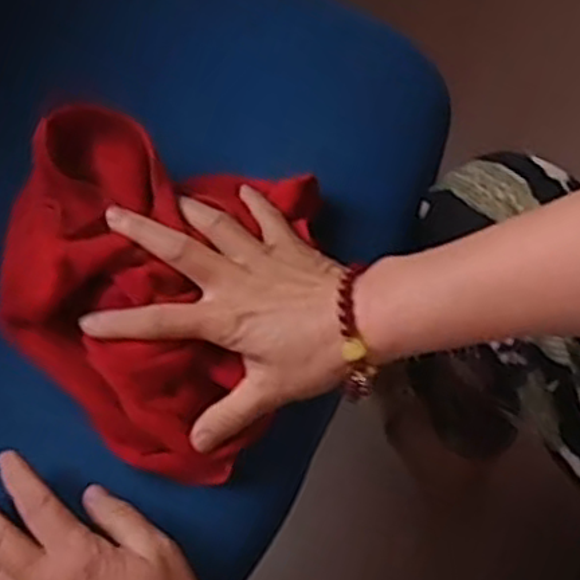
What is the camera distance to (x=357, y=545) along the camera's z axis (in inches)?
37.28

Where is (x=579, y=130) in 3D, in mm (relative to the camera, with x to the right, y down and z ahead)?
(715, -386, 2075)

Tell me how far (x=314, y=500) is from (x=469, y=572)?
0.674 feet

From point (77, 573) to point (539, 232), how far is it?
0.923 ft

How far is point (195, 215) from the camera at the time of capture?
19.66 inches

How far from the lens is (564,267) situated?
375 mm

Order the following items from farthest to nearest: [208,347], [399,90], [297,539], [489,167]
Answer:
[297,539] > [399,90] > [489,167] > [208,347]

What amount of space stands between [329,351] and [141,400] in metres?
0.113

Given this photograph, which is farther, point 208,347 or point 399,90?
point 399,90

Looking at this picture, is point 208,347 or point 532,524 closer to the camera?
point 208,347

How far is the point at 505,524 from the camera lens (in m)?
0.973

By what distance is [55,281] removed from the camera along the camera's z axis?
1.561 feet

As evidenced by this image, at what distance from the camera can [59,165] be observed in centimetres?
50.6

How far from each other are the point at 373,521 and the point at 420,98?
533 millimetres

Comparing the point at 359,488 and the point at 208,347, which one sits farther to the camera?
the point at 359,488

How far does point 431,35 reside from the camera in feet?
6.532

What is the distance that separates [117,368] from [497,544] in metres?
0.660

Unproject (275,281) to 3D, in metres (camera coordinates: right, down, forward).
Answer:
(-0.007, -0.004, 0.463)

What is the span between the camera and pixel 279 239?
0.489 m

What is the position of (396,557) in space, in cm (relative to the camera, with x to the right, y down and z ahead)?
(12.6, 31.7, 94.8)

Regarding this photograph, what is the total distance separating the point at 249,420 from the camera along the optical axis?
463 mm

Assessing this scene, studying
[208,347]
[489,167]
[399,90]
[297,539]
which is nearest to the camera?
[208,347]

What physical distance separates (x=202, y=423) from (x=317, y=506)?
0.521 meters
